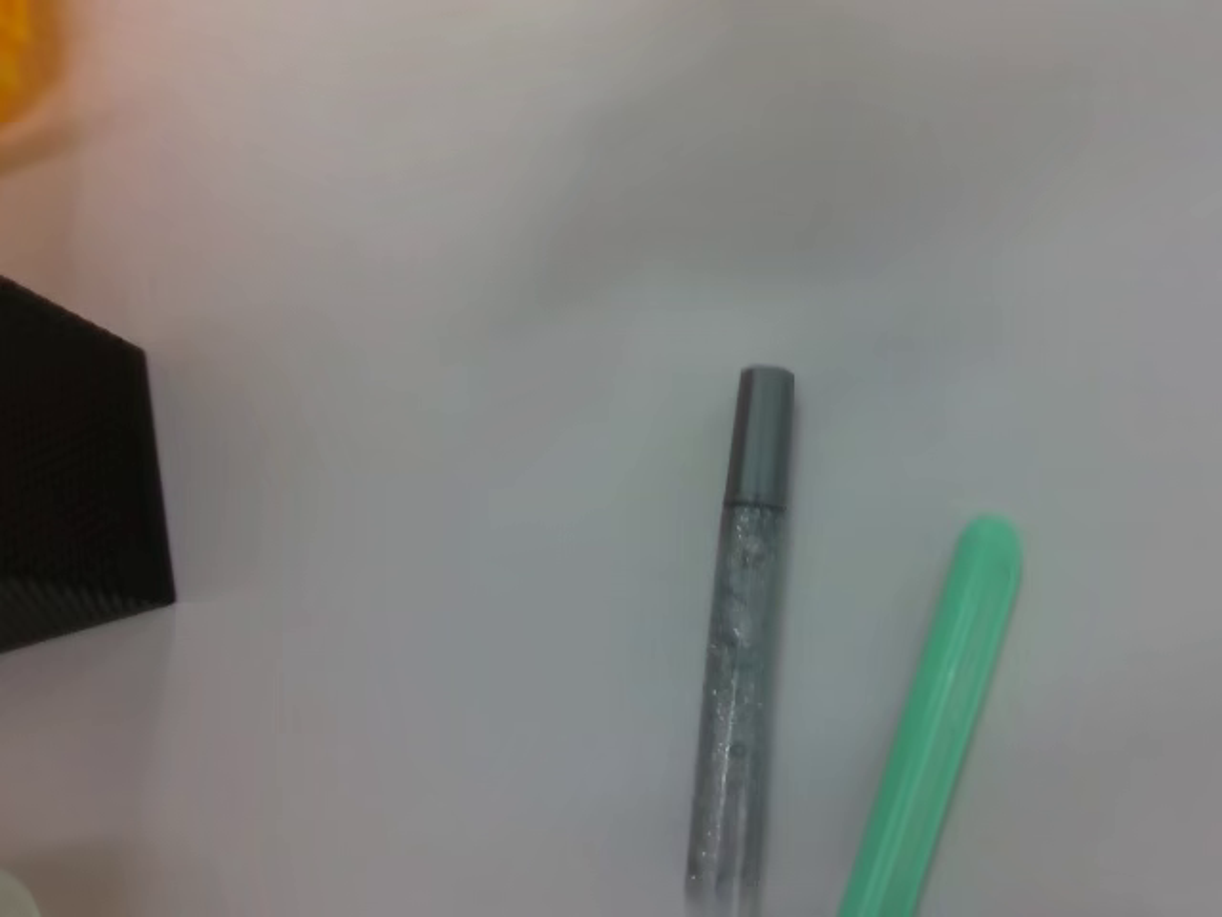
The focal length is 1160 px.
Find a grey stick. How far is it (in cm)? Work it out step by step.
Pixel: (745, 631)
Opposite edges: (707, 639), (777, 645)
Size in the image = sqrt((777 - 707)**2 + (645 - 639)**2) = 70 px
True size ~ 1.5 cm
Distance from the camera = focal length * true size / size in the image = 1160 * 1.5 / 70 = 24.9 cm
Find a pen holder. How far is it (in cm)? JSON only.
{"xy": [69, 480], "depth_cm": 26.3}
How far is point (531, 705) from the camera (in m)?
0.263
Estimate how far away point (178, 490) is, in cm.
29.8
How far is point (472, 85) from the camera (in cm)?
30.7
